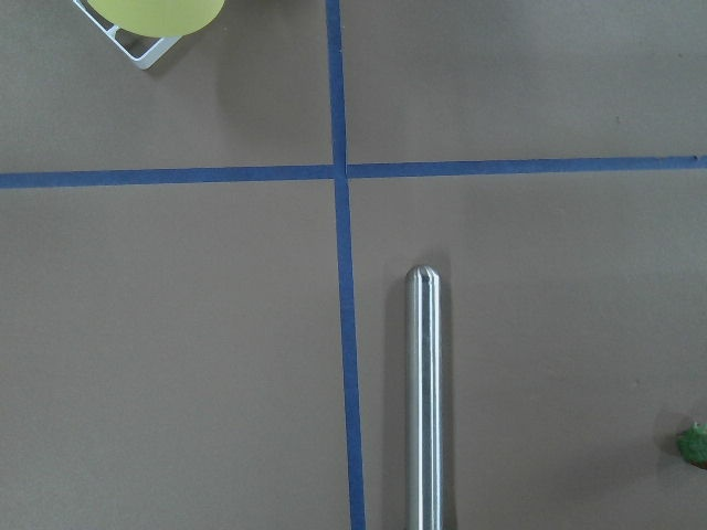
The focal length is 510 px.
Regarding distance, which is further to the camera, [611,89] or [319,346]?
[611,89]

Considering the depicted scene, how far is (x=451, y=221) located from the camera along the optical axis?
35.8 cm

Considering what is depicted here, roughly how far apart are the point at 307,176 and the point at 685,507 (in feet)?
1.18

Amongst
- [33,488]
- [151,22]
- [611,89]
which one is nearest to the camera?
[151,22]

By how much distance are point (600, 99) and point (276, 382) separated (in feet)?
1.00

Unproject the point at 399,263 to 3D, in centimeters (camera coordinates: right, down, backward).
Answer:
(3.1, -0.3, -35.3)

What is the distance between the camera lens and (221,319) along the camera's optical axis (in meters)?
0.34

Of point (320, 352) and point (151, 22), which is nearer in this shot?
point (151, 22)

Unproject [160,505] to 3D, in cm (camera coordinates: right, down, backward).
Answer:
(-12.5, 15.4, -33.3)

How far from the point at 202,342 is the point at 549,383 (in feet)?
0.79

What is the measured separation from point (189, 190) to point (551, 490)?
0.32 meters

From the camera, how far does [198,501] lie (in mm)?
335

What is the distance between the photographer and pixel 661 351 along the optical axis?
37.0 cm

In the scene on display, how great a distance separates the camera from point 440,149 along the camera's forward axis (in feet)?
1.18

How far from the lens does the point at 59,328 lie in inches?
12.98

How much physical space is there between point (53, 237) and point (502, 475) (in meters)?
0.34

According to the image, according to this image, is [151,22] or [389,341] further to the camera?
[389,341]

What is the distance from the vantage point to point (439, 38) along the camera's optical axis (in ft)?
1.18

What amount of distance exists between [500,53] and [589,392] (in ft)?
0.82

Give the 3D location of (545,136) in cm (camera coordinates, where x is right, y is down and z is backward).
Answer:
(13.6, -9.4, -36.7)

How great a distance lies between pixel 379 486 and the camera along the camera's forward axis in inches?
13.66

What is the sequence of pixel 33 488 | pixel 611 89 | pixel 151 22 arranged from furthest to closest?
pixel 611 89
pixel 33 488
pixel 151 22

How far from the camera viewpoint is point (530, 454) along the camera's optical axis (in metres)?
0.36
